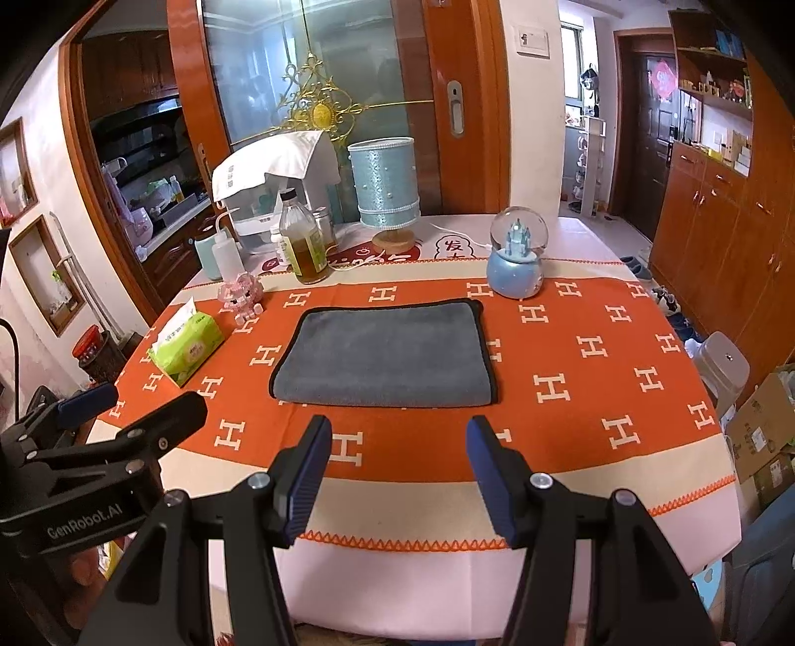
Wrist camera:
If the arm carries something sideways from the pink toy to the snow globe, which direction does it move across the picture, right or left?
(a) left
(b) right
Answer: b
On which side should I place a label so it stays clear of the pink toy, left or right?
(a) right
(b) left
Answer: a
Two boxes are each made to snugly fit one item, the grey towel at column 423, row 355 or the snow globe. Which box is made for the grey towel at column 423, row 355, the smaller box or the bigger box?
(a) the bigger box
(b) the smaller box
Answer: a
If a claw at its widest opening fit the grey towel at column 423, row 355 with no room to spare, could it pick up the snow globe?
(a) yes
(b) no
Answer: a
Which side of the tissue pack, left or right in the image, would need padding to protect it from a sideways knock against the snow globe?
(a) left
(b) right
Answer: b
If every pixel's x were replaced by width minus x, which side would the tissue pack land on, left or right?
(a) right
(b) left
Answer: a
